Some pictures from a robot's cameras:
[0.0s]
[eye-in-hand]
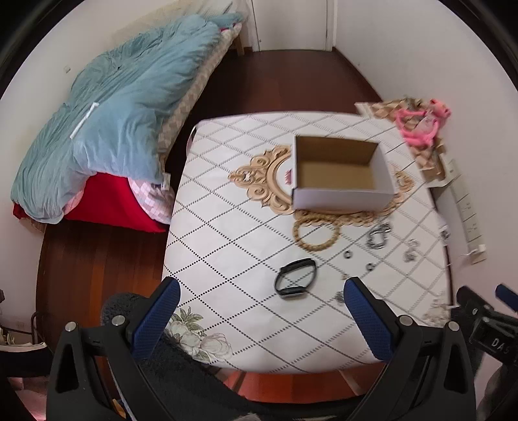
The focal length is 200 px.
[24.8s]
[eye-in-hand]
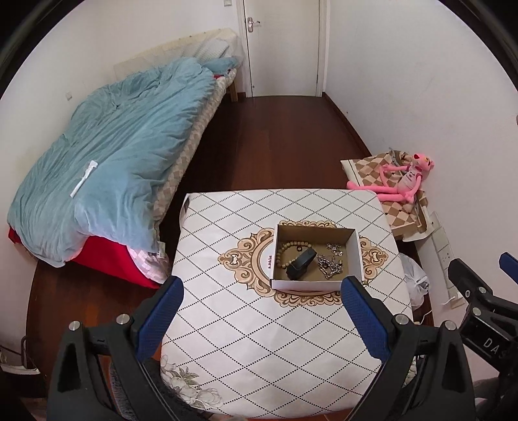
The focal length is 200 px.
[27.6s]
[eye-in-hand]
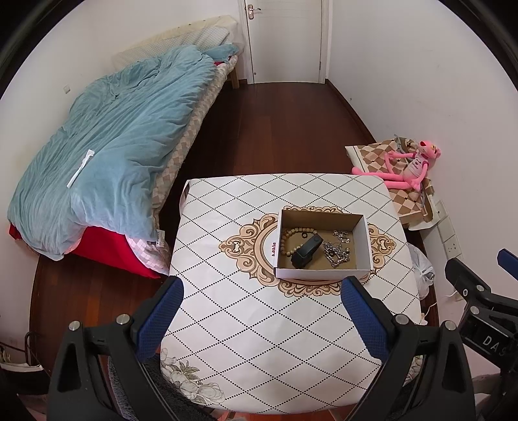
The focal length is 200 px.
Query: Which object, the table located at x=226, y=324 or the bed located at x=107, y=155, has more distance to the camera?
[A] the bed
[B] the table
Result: A
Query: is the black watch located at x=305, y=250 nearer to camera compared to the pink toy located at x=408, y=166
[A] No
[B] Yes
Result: B
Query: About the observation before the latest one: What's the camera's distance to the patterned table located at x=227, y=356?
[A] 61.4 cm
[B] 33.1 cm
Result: B
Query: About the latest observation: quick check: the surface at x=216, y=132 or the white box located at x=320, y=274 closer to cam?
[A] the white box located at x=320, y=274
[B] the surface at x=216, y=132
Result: A
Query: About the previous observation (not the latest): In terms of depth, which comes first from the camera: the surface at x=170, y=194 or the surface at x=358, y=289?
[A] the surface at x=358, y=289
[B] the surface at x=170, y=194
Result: A
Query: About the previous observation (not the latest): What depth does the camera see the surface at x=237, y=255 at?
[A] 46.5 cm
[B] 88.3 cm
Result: A
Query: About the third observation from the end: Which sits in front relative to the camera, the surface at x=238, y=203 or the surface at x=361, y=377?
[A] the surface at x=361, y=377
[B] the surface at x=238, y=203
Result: B
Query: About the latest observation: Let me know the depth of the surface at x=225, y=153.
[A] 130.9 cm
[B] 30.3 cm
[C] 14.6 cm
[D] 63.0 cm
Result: A
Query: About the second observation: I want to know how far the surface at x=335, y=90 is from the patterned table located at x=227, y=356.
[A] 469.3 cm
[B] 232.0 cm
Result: B
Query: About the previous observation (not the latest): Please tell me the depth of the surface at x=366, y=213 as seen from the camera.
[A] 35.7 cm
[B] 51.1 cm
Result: B
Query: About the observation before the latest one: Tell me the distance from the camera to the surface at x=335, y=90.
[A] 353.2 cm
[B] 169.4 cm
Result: B
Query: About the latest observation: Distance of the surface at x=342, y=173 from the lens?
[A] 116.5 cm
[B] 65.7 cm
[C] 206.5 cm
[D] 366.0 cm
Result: A
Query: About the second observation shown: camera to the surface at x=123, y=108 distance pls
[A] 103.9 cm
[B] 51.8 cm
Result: A
